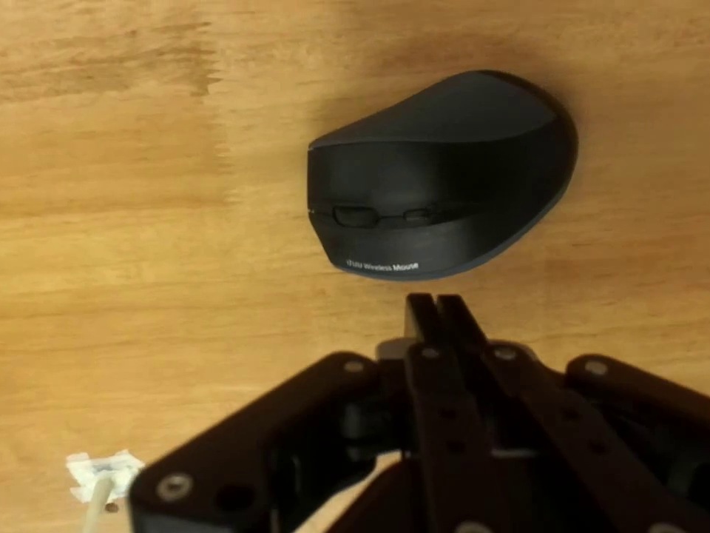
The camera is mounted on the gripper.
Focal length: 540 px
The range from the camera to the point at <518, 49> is 204 mm.
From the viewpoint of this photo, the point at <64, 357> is 263 mm away.
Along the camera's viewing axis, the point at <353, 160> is 195 mm out.
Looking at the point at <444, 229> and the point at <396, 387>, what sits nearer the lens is the point at <396, 387>.
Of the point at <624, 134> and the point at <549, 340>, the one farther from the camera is the point at <549, 340>.
